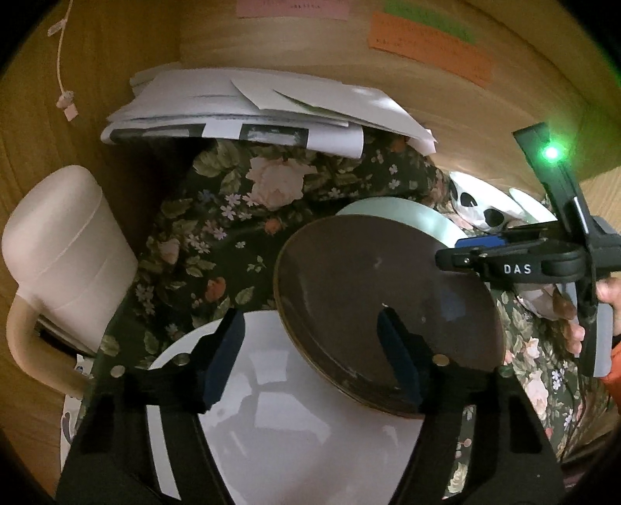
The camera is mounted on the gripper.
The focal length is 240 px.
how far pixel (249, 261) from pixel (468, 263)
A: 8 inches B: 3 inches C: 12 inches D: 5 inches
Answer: A: 8 inches
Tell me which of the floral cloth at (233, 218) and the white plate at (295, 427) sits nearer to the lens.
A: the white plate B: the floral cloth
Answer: A: the white plate
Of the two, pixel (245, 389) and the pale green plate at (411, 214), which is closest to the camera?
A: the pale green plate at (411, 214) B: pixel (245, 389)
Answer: B: pixel (245, 389)
